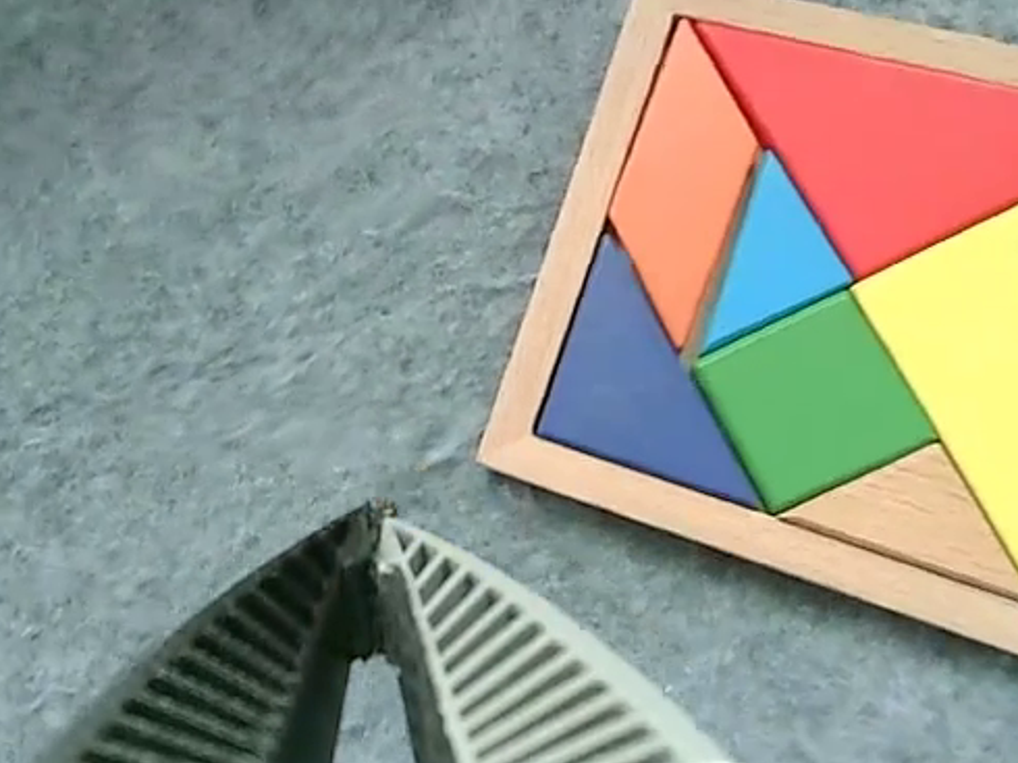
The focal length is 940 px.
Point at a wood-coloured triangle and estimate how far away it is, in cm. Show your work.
Location: (904, 516)
Opposite edges: (905, 560), (943, 450)
Size in pixels = sqrt((943 - 905)^2 + (560 - 450)^2) = 116 px
Real size: about 2.3 cm
Depth = focal length * real size / size in pixels = 940 * 2.3 / 116 = 18.6 cm
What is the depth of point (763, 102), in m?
0.20
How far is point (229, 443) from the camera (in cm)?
22.8
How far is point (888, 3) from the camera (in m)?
0.21
